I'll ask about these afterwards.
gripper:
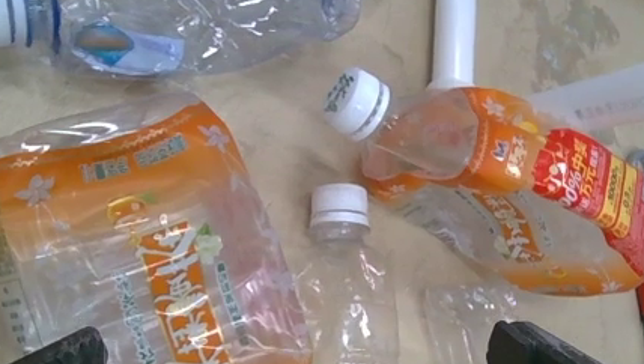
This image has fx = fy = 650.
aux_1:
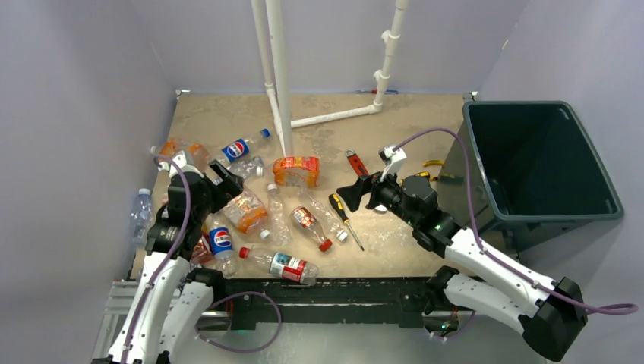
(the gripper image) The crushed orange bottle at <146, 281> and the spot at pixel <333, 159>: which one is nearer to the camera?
the crushed orange bottle at <146, 281>
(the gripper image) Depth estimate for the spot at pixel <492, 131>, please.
29.6 cm
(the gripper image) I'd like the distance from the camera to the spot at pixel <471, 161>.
29.3 cm
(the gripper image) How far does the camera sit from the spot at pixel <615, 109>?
28.8 cm
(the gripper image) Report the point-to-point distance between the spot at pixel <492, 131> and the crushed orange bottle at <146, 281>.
16.4 cm
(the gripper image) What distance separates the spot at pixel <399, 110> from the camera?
33.3 cm
